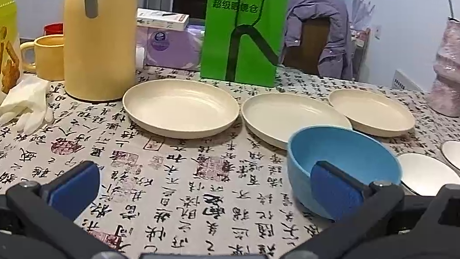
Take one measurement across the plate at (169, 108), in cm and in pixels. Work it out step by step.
Physical span ~ 20.2 cm
Edges: (124, 108), (239, 108)
Apparent span = 239 - 124 = 115 px
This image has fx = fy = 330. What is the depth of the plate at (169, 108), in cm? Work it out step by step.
Depth = focal length * physical span / apparent span = 330 * 20.2 / 115 = 58.0 cm
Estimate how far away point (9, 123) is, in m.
0.479
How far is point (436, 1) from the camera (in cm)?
131.7
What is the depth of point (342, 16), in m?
1.364
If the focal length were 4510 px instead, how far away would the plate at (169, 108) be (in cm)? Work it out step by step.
Depth = focal length * physical span / apparent span = 4510 * 20.2 / 115 = 792.2 cm
